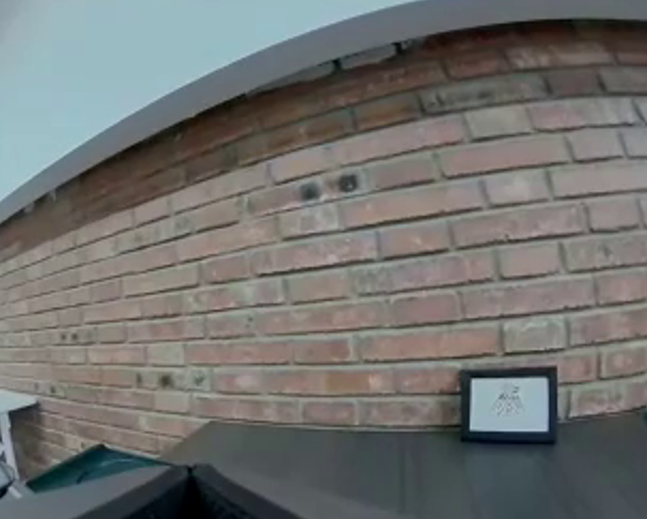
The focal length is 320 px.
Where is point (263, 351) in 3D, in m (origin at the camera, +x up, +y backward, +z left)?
(-0.177, -0.604, 0.109)

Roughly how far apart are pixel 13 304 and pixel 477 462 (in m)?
1.355

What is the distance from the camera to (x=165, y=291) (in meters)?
0.655

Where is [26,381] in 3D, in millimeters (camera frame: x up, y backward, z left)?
(-416, -735, 1001)

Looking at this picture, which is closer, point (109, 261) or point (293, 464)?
point (293, 464)

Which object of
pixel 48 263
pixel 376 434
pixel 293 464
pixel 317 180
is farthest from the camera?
pixel 48 263

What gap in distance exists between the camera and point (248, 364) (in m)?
0.606

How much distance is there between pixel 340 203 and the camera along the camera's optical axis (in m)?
0.602

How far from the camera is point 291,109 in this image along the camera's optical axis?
2.069 feet

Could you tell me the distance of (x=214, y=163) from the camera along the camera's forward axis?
0.654 m

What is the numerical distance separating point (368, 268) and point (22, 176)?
0.921m

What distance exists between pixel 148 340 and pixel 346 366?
1.486 feet

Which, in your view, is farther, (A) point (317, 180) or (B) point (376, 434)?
(A) point (317, 180)

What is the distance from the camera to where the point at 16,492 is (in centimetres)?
12.4

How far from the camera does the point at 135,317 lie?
664 millimetres

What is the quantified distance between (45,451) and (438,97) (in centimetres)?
147.8

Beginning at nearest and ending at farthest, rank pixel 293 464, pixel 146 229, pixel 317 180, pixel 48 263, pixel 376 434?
pixel 293 464 < pixel 376 434 < pixel 317 180 < pixel 146 229 < pixel 48 263

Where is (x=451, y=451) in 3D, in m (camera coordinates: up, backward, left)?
(-0.274, -0.457, -0.212)

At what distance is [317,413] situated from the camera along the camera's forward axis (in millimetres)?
575

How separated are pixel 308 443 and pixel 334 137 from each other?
54.6 centimetres

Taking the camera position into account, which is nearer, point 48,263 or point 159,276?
point 159,276

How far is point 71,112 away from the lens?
0.594m
